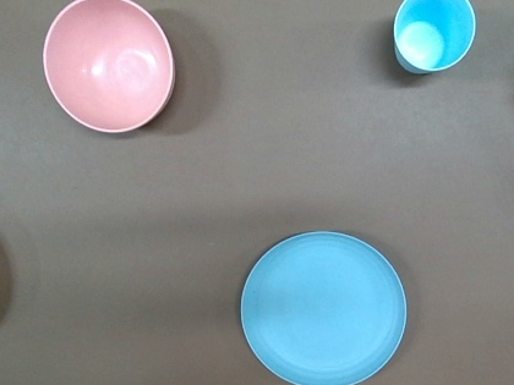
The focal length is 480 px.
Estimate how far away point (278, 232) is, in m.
0.578
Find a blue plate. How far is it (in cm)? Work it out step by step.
Location: (324, 309)
Opposite edges: (240, 310), (406, 310)
Apparent span = 406 - 240 = 166 px
Real span ≈ 20.5 cm
Depth = focal length * real span / apparent span = 480 * 20.5 / 166 = 59.3 cm
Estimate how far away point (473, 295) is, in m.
0.589
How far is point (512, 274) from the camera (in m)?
0.581
